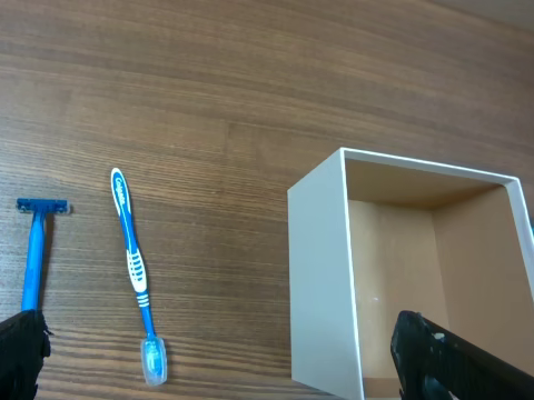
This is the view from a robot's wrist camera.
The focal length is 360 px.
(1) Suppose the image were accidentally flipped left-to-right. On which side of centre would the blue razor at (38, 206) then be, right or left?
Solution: Right.
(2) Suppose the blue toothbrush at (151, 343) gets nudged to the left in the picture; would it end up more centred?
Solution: No.
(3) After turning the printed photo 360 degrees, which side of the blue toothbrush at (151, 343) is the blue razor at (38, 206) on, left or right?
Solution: Left.
